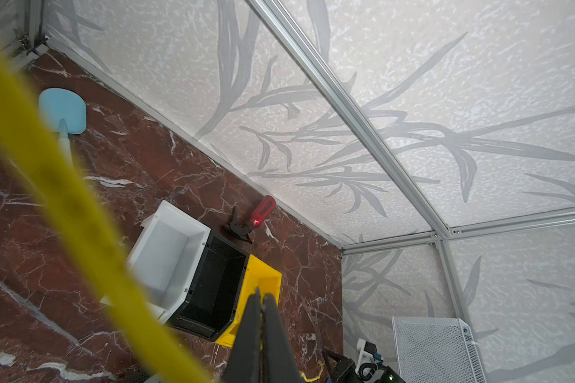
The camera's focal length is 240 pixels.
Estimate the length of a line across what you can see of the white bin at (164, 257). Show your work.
Actual size ≈ 12.4 cm
Opposite edges: (132, 249), (194, 274)
Size in the image = √((194 - 132)² + (274 - 249)²) = 67 px
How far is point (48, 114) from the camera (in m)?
0.44
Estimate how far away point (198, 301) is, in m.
0.53
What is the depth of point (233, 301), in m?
0.51
